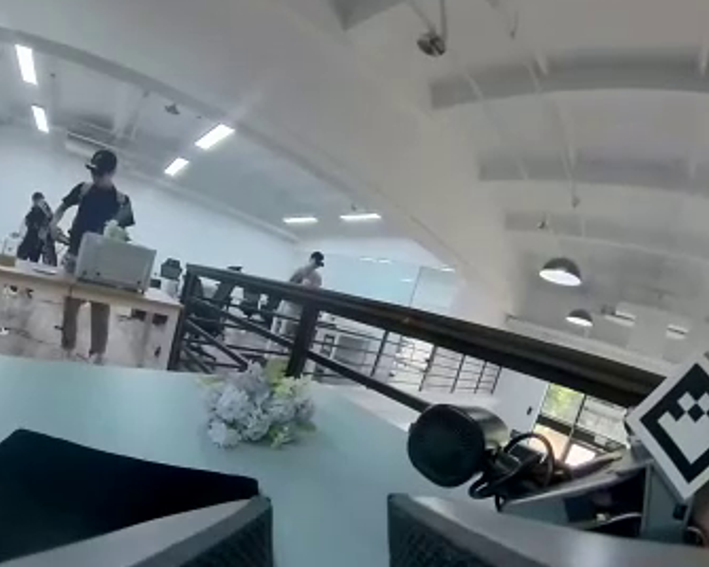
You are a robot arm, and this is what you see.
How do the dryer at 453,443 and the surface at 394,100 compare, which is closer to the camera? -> The dryer at 453,443.
